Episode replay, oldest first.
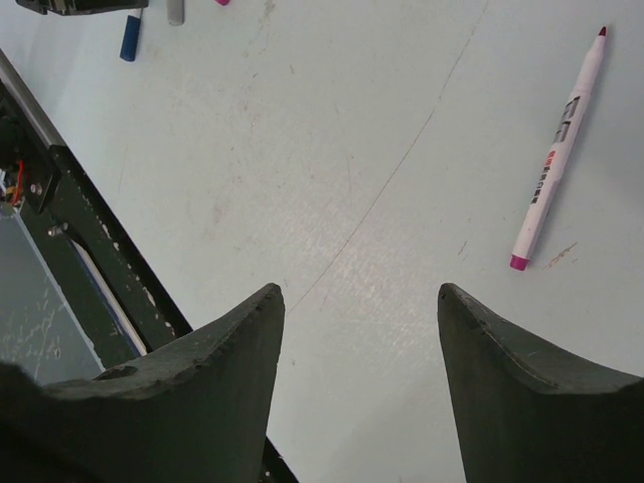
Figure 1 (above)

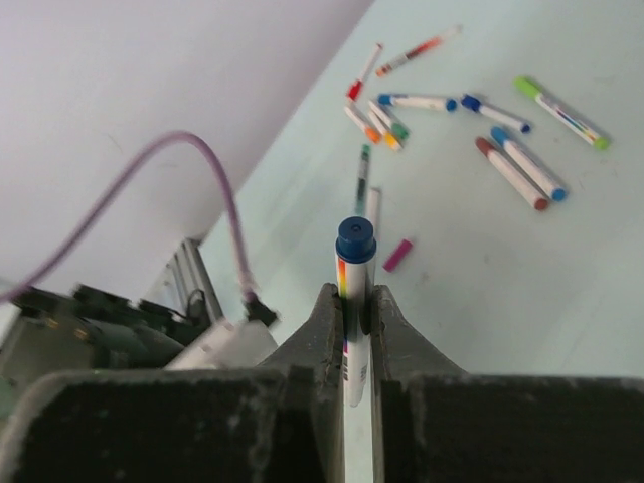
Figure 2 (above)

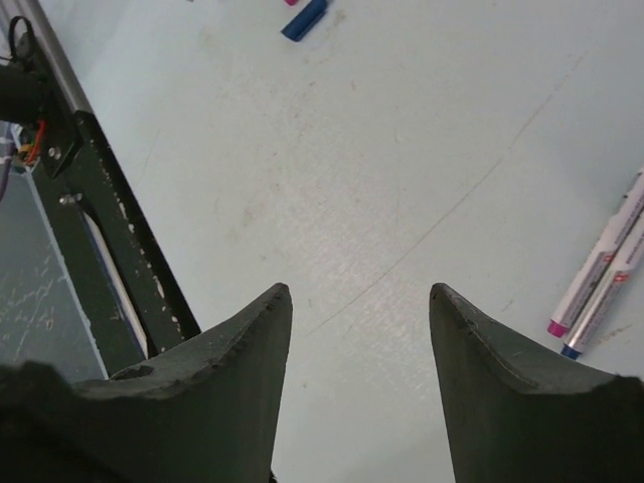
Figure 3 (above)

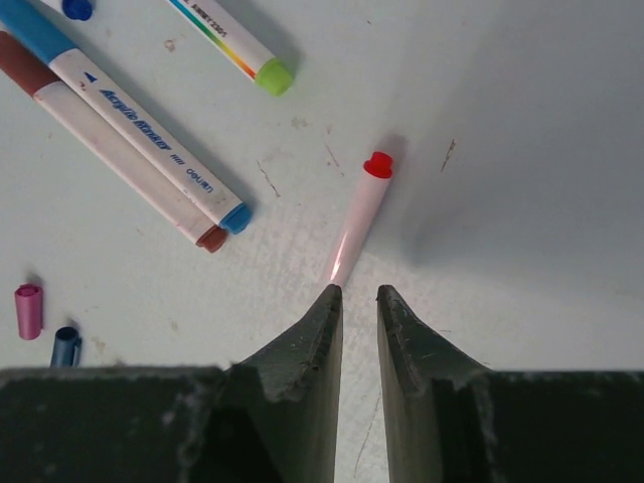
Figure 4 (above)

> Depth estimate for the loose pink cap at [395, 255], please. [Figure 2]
48.2 centimeters
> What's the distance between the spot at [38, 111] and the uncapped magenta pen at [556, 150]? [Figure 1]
60.0 centimeters
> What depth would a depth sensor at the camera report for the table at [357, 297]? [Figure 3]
30.9 centimeters
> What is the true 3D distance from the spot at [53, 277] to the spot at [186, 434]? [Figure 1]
56.8 centimeters
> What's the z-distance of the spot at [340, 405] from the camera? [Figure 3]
31.5 centimeters
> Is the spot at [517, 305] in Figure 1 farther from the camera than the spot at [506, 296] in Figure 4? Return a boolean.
true
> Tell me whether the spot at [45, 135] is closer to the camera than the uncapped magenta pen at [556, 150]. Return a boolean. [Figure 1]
false
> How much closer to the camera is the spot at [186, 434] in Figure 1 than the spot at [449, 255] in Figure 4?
7.2 centimeters
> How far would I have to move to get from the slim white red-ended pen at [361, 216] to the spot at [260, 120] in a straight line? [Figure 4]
4.9 centimeters
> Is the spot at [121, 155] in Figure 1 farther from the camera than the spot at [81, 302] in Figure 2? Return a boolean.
true
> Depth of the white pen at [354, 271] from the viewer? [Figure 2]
11.0 centimeters
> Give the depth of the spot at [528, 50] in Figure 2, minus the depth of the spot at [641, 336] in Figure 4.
34.3 centimeters
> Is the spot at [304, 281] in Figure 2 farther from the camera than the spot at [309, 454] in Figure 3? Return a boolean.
true
